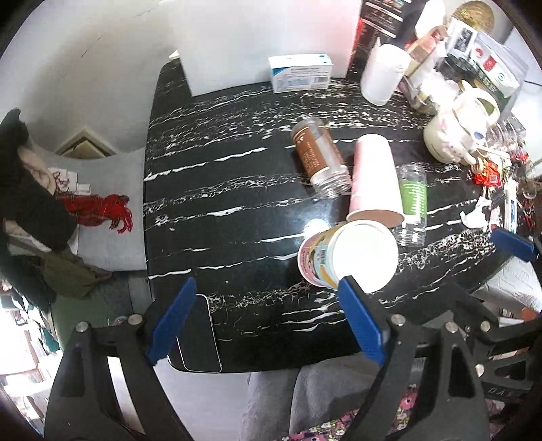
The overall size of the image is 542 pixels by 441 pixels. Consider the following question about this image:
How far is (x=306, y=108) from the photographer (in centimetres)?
36.9

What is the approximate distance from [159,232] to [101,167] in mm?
667

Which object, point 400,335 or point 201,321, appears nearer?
point 400,335

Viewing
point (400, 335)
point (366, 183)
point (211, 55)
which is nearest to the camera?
point (400, 335)

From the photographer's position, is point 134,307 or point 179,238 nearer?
point 179,238

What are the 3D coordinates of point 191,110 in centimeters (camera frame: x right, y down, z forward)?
(-16.4, -23.1, 38.6)

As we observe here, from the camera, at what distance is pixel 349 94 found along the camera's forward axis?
372mm

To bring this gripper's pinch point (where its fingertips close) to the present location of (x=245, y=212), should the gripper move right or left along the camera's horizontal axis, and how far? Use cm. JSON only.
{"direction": "left", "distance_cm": 3.6}

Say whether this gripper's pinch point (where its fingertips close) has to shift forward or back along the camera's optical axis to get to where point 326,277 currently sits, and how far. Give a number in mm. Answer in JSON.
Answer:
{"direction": "forward", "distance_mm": 46}

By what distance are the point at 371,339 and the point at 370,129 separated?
39.7 cm

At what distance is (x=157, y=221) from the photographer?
0.342 metres

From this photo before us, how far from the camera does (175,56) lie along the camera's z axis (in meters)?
0.394

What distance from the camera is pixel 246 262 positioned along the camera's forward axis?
31.9 centimetres

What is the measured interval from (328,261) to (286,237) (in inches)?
6.48

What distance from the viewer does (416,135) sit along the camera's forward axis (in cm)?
34.5

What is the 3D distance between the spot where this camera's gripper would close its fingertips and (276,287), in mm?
192

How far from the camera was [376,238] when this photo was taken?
0.156 m

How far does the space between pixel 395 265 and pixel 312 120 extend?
0.242 m

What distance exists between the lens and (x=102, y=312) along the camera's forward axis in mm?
712

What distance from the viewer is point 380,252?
0.153m

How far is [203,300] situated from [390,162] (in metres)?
0.359

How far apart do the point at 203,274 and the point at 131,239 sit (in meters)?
0.504

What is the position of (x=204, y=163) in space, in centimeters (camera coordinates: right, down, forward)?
(-11.5, -9.9, 35.7)

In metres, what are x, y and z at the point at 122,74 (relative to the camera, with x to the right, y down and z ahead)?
(-0.459, -0.449, 0.416)

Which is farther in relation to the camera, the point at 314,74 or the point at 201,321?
the point at 314,74

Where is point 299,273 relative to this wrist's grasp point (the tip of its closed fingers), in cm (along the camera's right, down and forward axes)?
(4.8, 5.1, 18.0)

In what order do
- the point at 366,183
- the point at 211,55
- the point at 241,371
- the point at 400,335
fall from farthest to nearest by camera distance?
the point at 211,55 > the point at 241,371 > the point at 366,183 > the point at 400,335
